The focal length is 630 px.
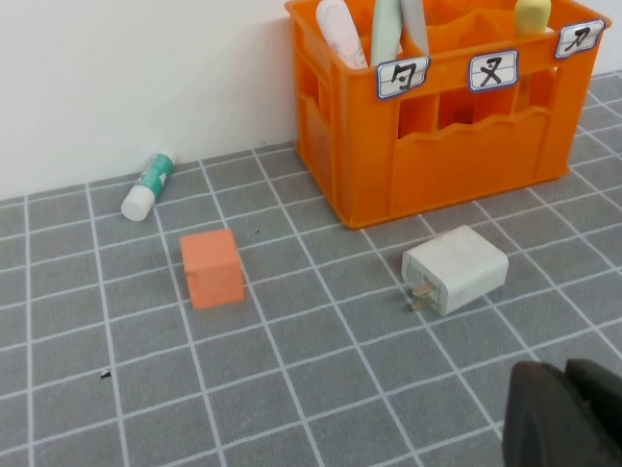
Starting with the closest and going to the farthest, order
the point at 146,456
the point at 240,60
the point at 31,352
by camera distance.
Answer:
the point at 146,456, the point at 31,352, the point at 240,60

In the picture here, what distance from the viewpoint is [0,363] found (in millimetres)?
399

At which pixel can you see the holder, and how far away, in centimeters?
(440, 104), 45.4 centimeters

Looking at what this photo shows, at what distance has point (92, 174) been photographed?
555 mm

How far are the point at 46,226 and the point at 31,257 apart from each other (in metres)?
0.040

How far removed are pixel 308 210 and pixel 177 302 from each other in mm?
140

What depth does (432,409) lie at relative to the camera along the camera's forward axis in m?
0.360

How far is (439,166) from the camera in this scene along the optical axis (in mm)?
477

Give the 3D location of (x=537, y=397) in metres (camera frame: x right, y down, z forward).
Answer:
(0.034, 0.025, 0.095)

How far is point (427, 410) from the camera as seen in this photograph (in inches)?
14.14

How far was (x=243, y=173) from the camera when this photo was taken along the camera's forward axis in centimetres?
56.5

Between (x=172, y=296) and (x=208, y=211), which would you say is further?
(x=208, y=211)

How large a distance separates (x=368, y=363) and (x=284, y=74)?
0.285 metres

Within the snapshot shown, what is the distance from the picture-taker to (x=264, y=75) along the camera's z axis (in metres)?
0.552

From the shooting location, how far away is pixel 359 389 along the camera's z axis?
1.221ft

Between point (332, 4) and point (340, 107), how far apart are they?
6.9 cm

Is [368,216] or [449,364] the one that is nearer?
[449,364]

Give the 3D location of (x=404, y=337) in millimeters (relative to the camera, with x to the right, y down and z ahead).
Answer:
(60, 67, 404)
